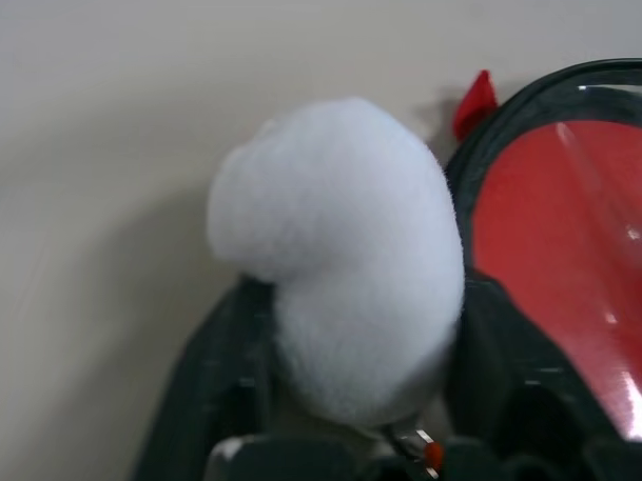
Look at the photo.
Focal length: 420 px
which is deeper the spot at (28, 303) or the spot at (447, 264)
Farther: the spot at (28, 303)
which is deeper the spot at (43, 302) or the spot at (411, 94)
Farther: the spot at (411, 94)
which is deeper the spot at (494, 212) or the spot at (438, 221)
Farther: the spot at (494, 212)
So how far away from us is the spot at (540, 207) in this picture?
It's about 130 mm away.
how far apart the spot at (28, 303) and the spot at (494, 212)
Around 126 mm.
